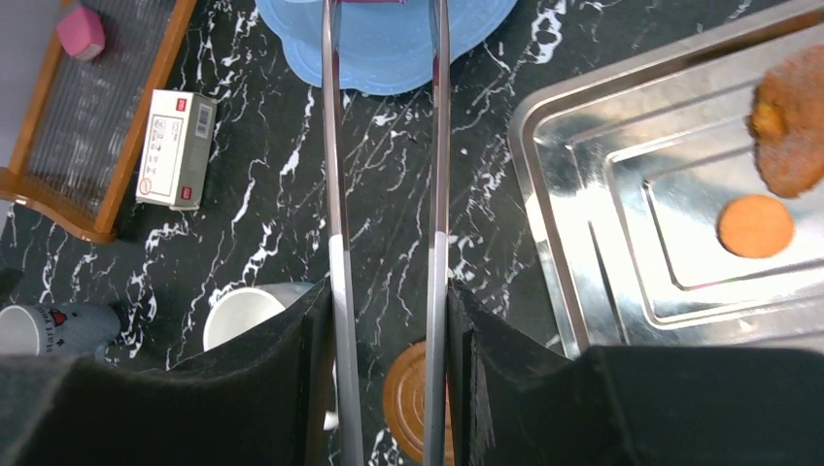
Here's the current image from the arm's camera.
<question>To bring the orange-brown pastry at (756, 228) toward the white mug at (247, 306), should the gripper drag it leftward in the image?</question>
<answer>Yes.</answer>
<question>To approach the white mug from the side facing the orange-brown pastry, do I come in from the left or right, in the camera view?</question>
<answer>Right.</answer>
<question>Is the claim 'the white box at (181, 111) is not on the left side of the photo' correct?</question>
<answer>No.</answer>
